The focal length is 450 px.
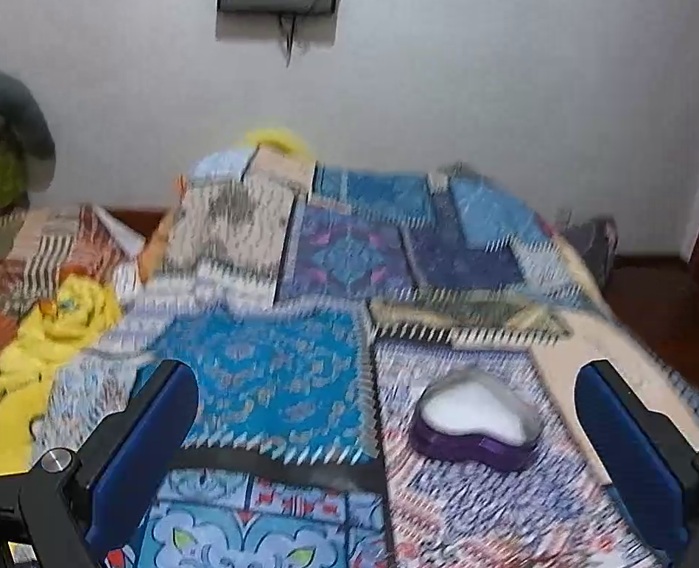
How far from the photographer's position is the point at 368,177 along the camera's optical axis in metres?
1.00

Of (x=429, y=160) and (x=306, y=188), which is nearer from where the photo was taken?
(x=306, y=188)

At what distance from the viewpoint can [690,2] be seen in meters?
1.27

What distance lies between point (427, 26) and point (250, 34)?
0.61 m

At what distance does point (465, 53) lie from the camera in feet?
4.62

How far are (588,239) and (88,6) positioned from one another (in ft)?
6.85

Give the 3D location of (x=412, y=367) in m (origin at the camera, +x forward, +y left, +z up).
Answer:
(0.421, -0.058, -0.079)

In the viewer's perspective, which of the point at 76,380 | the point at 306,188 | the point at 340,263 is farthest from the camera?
the point at 306,188

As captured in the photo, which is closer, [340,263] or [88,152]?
[340,263]

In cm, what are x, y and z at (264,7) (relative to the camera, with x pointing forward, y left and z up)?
(123.0, 29.0, 86.5)

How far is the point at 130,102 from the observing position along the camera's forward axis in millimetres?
1405

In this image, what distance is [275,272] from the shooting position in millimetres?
671

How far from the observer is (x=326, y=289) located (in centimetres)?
63.8

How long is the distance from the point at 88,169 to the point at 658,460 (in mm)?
1857

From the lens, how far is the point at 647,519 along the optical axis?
6.8cm

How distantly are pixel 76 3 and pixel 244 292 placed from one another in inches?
56.66

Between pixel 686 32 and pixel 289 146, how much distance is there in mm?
1804

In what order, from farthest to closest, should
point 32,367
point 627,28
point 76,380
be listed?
1. point 627,28
2. point 32,367
3. point 76,380

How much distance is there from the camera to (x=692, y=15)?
51.24 inches

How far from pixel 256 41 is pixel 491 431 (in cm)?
144.8

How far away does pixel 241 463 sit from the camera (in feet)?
0.98

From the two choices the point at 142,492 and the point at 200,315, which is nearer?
the point at 142,492

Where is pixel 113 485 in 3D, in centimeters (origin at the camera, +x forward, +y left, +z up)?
(7.3, 4.6, -4.0)
